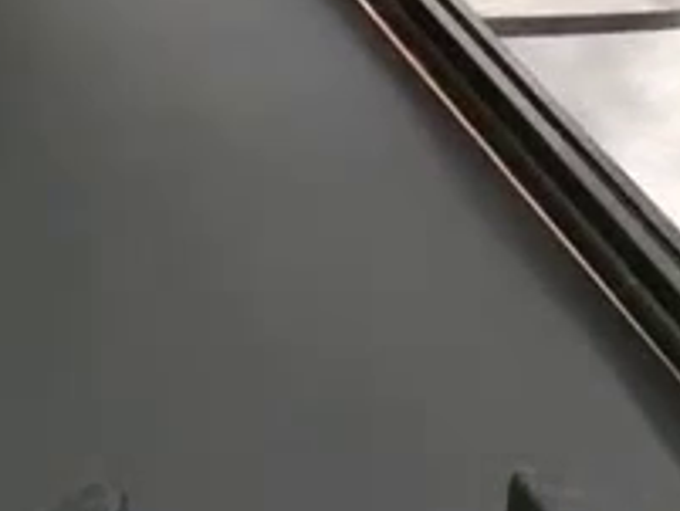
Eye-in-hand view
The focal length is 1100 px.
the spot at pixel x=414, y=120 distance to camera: 0.40 meters
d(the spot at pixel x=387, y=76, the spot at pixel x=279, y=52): 0.04 meters
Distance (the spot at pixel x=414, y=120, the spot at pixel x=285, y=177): 0.07 meters
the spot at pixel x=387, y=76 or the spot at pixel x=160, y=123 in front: the spot at pixel x=160, y=123
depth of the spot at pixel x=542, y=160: 0.38 meters
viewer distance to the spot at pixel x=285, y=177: 0.36 meters
